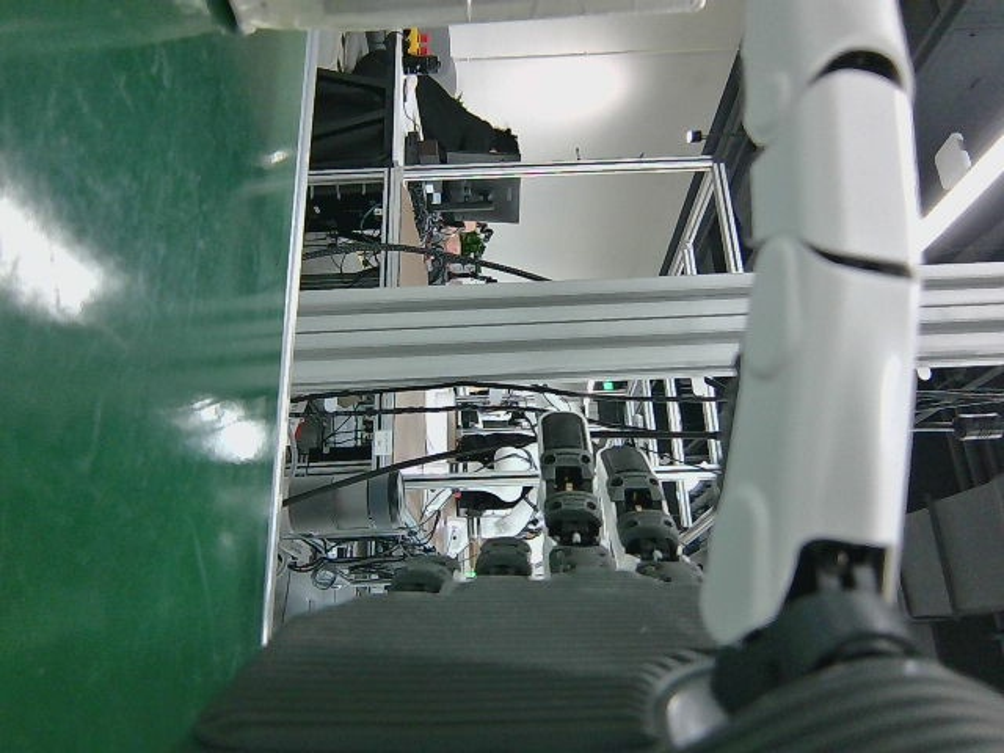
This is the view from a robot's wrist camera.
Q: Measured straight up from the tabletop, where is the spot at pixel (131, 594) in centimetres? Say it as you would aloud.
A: zero centimetres
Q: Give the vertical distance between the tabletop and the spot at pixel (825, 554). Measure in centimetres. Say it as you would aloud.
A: twelve centimetres
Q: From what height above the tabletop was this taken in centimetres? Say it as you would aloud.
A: eight centimetres
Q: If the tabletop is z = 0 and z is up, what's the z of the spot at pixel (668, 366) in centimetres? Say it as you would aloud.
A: nineteen centimetres
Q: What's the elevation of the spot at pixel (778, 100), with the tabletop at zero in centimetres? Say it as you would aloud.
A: twelve centimetres
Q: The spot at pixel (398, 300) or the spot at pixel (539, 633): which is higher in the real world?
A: the spot at pixel (539, 633)
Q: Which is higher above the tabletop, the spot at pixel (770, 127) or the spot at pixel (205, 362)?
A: the spot at pixel (770, 127)
